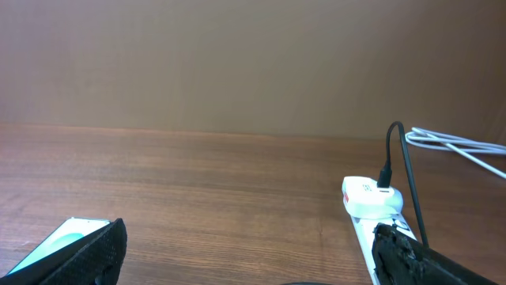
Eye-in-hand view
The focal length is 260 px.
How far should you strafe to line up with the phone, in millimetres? left: 233 mm
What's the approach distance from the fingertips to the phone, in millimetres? 186 mm
